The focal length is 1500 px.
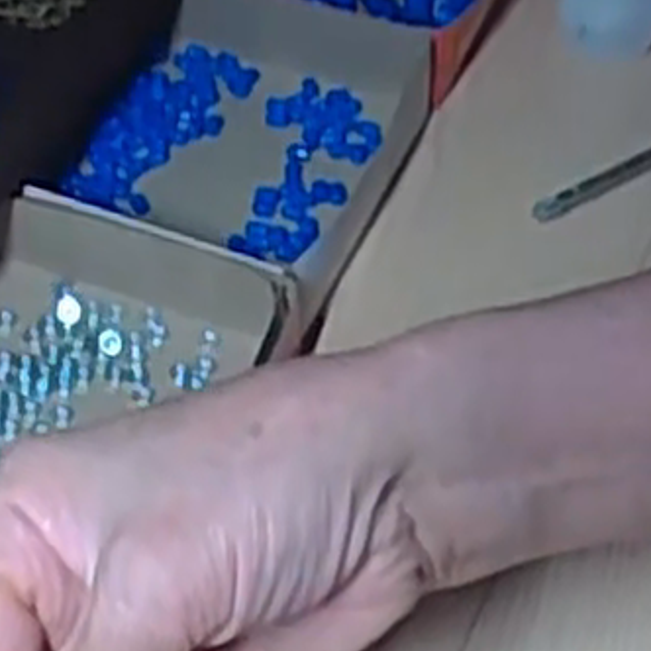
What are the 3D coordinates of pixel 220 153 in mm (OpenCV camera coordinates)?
(-37, -61, 531)

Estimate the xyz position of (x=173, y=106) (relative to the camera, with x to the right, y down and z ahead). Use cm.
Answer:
(-5.5, -7.9, 54.0)

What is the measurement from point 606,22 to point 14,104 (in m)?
0.211

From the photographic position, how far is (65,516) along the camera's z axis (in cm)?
31.8

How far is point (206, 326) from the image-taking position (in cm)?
47.8

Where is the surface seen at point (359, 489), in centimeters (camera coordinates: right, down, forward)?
(0.7, 3.3, 30.7)

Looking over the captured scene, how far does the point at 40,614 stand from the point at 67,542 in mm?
20

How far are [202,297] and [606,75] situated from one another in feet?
0.604

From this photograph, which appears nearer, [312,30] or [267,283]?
[267,283]

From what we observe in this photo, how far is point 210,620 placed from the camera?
0.298 meters

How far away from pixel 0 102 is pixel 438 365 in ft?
0.795

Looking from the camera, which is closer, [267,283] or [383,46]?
[267,283]

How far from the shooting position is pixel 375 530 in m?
0.314

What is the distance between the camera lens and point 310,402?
1.012 feet

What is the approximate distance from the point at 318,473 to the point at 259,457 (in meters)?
0.012

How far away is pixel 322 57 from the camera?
1.751 feet

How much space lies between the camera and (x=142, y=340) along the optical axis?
0.478m

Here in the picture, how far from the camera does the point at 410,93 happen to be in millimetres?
529

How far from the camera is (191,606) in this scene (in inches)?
11.56

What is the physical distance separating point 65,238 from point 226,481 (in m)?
0.194
